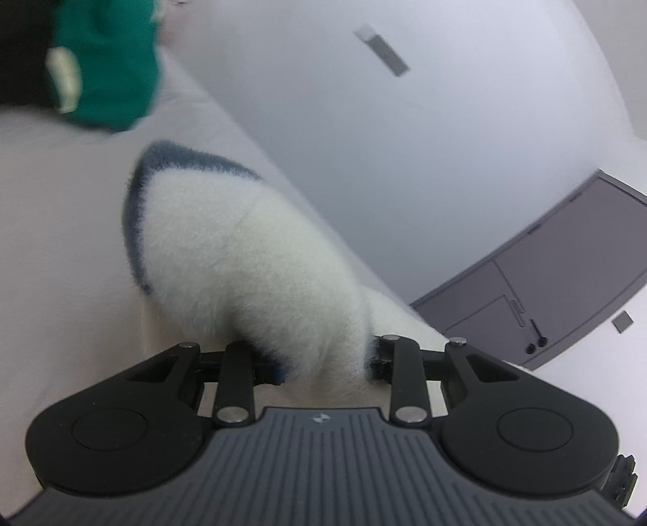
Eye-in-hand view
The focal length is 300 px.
| range to point (75,154) | 0.3 m |
| point (472,319) z distance from camera | 1.6 m |
| point (423,87) distance from viewpoint | 1.4 m |
| depth at point (83,278) | 0.2 m |
| depth of point (324,37) | 1.3 m |
